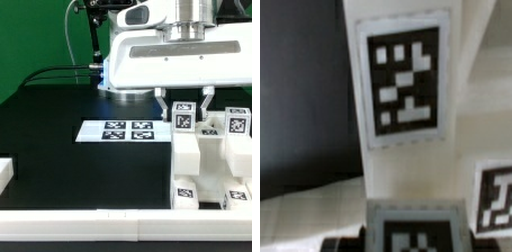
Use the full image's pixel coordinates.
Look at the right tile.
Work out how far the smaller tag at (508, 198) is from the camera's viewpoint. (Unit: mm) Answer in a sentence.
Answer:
The smaller tag at (508, 198) lies at roughly 94 millimetres from the camera.
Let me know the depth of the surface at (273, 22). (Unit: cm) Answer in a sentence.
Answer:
Relative to the camera, the surface at (273, 22) sits at a depth of 17.5 centimetres.
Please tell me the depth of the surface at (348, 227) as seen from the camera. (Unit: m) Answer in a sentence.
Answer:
From where the picture was taken, the surface at (348, 227) is about 0.209 metres away.
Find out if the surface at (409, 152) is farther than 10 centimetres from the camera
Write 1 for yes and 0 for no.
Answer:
0
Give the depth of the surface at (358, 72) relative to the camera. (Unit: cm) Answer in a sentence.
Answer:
In camera coordinates, the surface at (358, 72) has a depth of 7.4 centimetres.
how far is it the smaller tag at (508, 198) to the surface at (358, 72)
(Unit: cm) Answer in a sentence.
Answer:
A straight line from the smaller tag at (508, 198) to the surface at (358, 72) would be 6.3 centimetres long.
